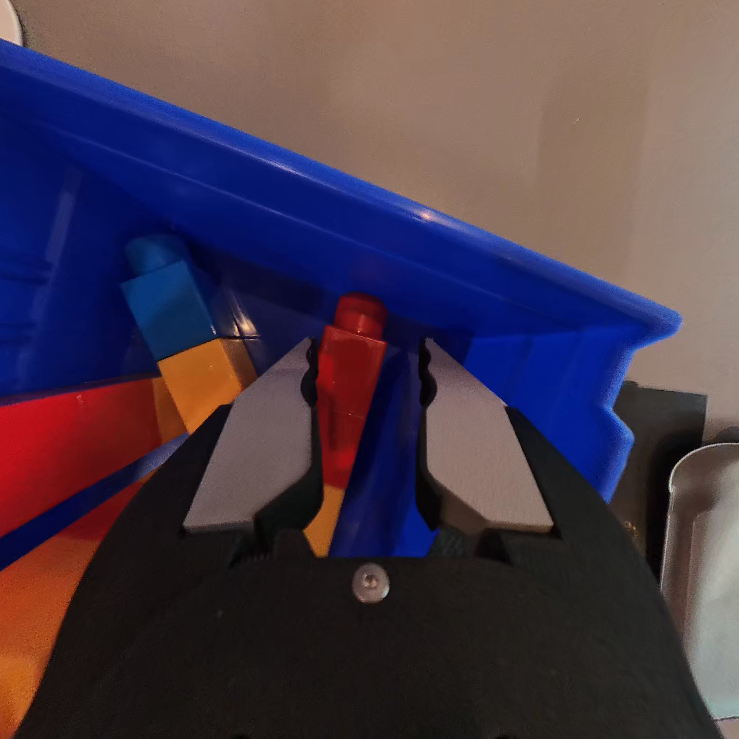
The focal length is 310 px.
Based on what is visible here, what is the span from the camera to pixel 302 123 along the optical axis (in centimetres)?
16.8

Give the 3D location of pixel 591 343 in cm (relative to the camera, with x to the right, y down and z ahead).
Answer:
(7.5, -0.9, 10.5)

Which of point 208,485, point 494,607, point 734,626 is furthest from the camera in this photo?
point 734,626

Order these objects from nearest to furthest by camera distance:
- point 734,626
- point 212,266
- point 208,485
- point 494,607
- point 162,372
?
point 494,607 → point 208,485 → point 162,372 → point 212,266 → point 734,626

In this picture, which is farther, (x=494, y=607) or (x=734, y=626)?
(x=734, y=626)

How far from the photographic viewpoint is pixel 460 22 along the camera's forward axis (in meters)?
0.17

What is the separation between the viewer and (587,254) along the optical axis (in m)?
0.18

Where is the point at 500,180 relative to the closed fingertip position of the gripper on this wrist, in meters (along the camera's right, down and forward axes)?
(0.075, -0.093, 0.024)

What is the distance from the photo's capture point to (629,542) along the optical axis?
60 mm

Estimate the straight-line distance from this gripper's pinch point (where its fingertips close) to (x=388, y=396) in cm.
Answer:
4.6

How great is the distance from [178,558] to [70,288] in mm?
135

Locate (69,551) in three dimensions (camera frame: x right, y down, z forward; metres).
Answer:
(-0.096, 0.058, 0.099)

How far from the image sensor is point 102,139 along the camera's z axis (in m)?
0.09

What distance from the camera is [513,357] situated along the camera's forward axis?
0.14 meters

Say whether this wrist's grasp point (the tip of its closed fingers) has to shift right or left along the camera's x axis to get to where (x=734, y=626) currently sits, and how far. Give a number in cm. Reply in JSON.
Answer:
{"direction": "right", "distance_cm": 24.1}

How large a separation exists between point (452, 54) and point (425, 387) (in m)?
0.19

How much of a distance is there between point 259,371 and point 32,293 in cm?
9.3

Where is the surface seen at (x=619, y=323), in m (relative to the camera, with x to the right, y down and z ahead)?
(0.074, -0.014, 0.092)

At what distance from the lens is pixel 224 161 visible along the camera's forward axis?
8.1cm

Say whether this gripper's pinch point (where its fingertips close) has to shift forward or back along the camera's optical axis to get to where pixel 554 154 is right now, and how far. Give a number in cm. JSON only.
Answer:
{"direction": "forward", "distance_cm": 2.4}

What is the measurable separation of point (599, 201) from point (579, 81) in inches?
2.60

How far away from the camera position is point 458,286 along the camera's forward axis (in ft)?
0.36

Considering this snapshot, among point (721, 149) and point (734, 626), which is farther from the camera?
point (734, 626)

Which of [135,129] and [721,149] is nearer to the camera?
[135,129]

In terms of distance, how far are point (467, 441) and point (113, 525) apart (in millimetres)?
79

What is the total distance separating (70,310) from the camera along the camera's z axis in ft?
0.44

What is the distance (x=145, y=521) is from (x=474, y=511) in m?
0.07
